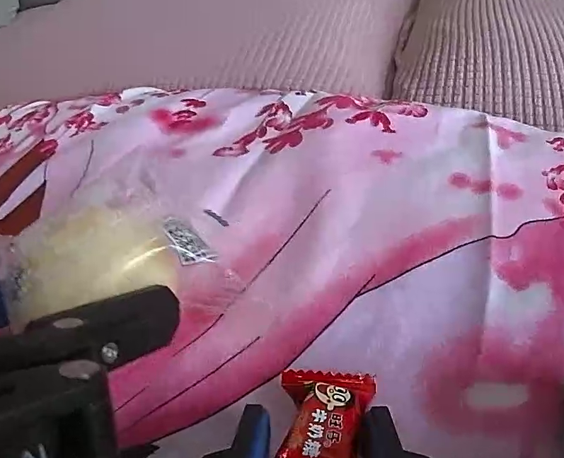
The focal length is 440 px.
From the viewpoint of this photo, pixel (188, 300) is 5.4 in away.
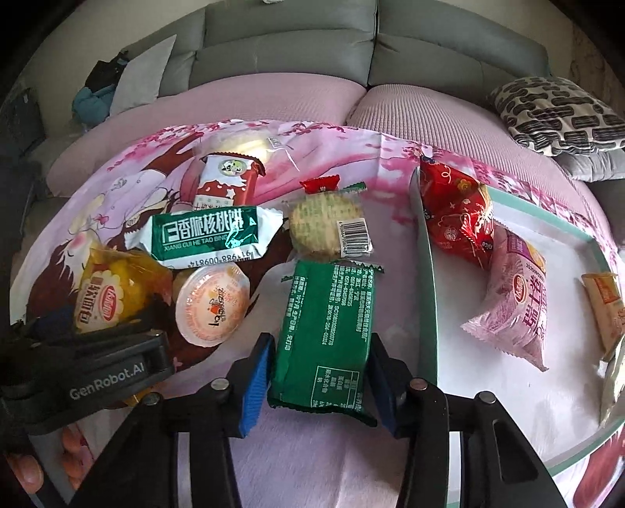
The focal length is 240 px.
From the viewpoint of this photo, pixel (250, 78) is 22.6 in away.
